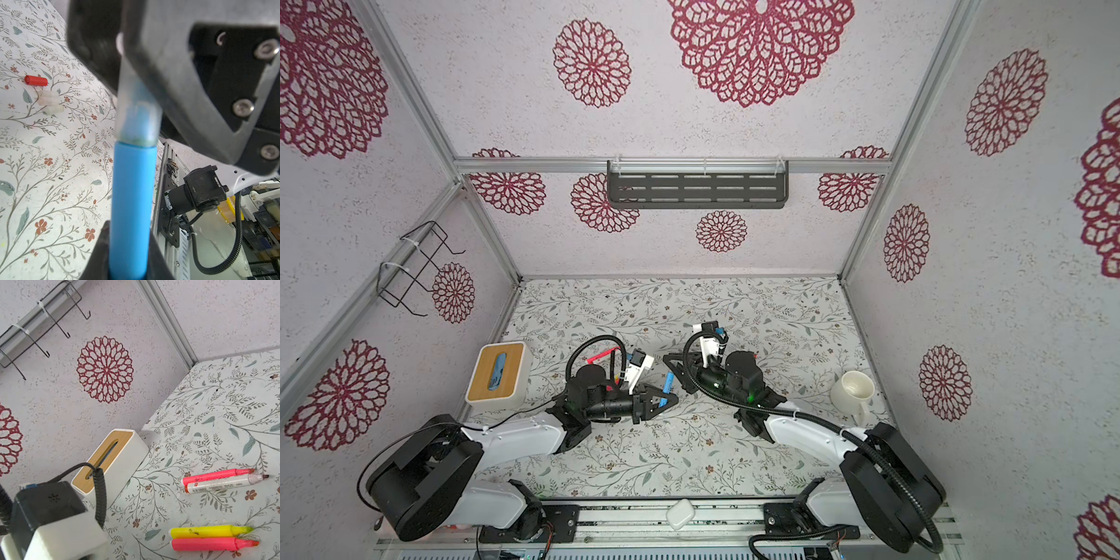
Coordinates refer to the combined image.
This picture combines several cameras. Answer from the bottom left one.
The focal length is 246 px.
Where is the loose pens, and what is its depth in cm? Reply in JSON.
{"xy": [211, 544], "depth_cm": 32.2}
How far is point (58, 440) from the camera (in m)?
0.668
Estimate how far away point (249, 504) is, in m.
0.336
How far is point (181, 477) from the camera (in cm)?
45.8
